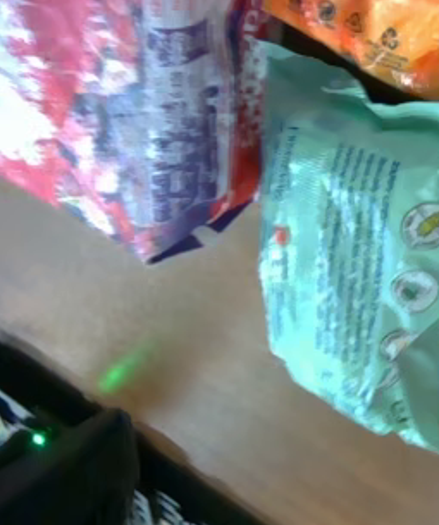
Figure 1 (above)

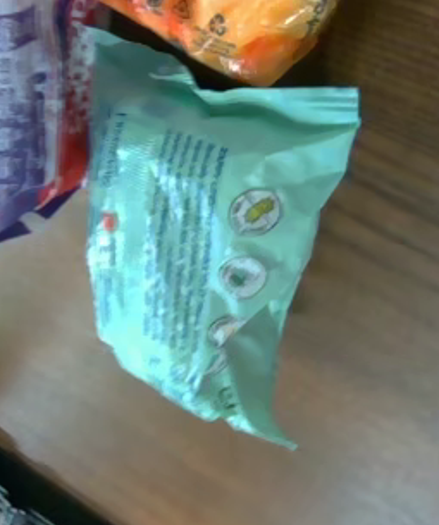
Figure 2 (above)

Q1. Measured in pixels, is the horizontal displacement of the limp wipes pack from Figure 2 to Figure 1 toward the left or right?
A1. right

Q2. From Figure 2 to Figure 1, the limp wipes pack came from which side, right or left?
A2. left

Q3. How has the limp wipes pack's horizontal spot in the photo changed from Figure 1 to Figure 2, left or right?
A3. left

